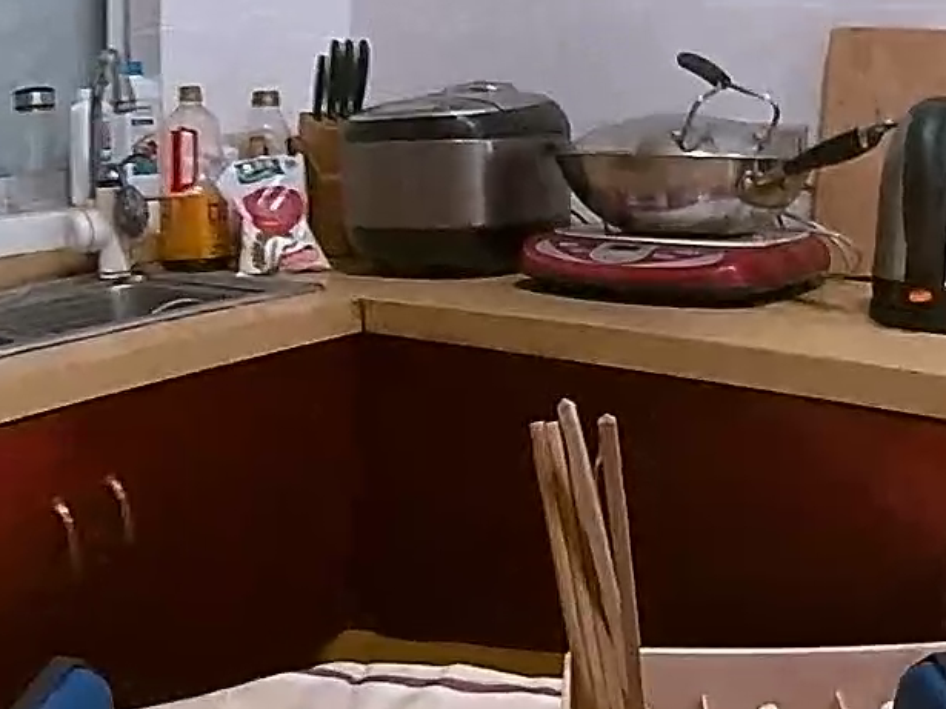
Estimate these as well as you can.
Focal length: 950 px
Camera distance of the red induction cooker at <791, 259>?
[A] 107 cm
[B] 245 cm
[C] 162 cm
A

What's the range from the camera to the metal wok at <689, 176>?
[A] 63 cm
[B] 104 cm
B

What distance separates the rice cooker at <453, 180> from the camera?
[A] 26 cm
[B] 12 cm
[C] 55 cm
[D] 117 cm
D

